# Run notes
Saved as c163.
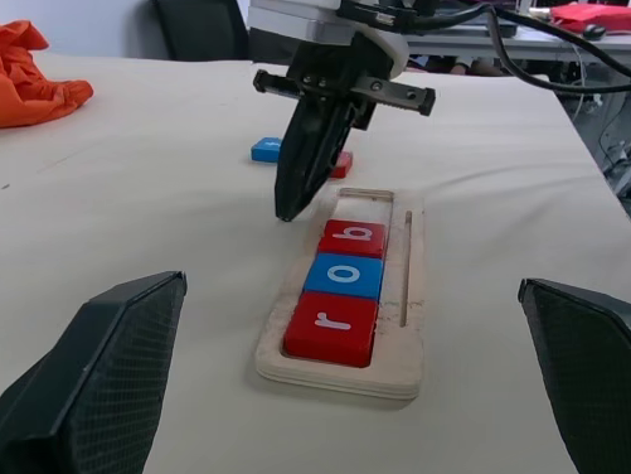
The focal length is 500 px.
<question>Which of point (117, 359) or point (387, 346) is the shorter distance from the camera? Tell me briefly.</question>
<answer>Closer: point (117, 359)</answer>
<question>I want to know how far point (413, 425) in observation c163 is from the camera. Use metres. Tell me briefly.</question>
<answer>I'd say 0.154 meters.</answer>
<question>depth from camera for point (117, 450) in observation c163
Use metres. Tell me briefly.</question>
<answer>I'd say 0.067 meters.</answer>
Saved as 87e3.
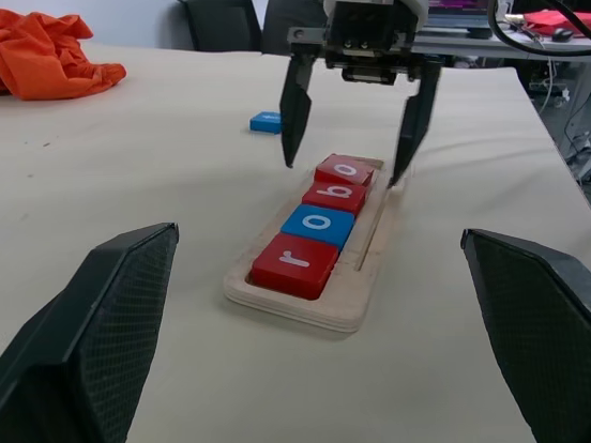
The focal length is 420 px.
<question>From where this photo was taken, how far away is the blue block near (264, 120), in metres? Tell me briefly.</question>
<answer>About 0.324 meters from the camera.</answer>
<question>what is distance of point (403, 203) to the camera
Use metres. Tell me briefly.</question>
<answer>0.243 meters from the camera.</answer>
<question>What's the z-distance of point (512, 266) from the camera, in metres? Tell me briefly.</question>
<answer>Approximately 0.082 meters.</answer>
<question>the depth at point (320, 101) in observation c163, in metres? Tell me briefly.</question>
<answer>About 0.258 meters from the camera.</answer>
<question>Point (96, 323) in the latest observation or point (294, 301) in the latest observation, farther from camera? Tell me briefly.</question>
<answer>It's point (294, 301) in the latest observation.</answer>
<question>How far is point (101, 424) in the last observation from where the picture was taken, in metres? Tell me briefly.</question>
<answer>Roughly 0.062 meters from the viewpoint.</answer>
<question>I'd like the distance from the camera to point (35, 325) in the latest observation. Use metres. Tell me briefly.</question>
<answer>I'd say 0.060 meters.</answer>
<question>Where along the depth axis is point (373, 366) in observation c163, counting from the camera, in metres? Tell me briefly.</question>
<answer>Estimated at 0.167 meters.</answer>
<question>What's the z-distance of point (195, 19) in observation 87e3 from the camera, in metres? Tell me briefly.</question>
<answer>Estimated at 0.936 meters.</answer>
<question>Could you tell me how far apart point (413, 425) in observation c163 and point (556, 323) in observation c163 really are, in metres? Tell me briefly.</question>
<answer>Roughly 0.080 meters in a straight line.</answer>
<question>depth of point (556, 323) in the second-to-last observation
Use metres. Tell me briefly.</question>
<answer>I'd say 0.089 meters.</answer>
